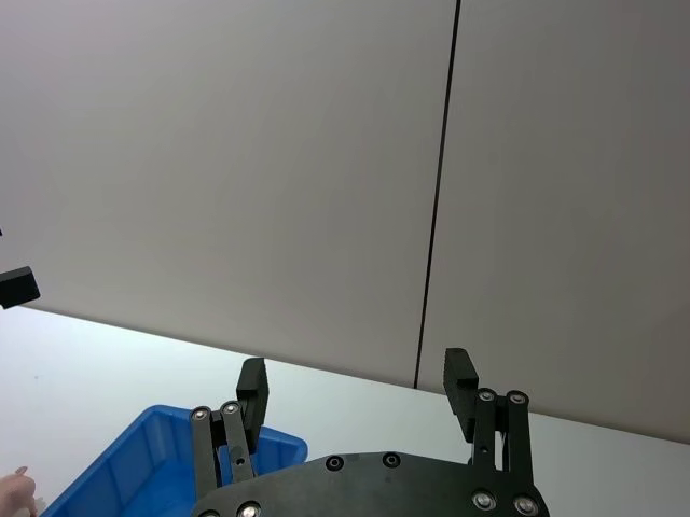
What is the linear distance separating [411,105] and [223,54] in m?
0.225

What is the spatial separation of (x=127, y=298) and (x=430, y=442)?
0.505m

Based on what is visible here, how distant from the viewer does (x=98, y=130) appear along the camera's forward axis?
56.9cm

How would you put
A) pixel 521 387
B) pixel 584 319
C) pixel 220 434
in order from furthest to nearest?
pixel 521 387, pixel 584 319, pixel 220 434

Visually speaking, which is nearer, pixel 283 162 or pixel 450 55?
pixel 450 55

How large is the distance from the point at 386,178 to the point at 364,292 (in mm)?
153

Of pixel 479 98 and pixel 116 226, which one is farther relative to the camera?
pixel 116 226

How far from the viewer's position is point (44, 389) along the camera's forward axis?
562mm

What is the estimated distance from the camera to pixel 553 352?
1.682ft

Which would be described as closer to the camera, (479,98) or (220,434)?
(220,434)

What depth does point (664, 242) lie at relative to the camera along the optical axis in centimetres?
43.0

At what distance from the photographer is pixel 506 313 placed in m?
0.511

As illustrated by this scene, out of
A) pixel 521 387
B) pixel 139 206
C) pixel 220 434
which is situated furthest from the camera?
pixel 139 206

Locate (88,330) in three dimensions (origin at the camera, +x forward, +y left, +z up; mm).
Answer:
(678, 410, -115)

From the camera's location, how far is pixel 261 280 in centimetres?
59.3

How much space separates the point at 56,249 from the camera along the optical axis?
67.3cm

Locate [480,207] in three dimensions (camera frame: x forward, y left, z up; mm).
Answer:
(473, -152, 58)

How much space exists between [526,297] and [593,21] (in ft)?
0.939

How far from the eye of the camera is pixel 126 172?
22.98 inches

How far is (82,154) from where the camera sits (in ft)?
1.936

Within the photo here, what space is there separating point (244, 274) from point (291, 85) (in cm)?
26.0

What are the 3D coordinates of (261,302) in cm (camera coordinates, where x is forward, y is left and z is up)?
(60.6, 11.7, -6.2)

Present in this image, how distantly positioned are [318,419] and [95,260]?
0.430 metres
